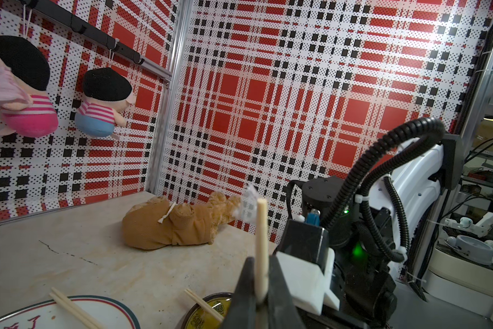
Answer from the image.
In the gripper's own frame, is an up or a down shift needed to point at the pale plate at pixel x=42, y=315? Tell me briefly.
You'd move down.
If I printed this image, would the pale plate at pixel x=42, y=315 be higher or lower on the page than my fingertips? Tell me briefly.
The pale plate at pixel x=42, y=315 is lower in the image.
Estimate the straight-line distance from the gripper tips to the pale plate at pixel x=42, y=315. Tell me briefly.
I estimate 364 millimeters.
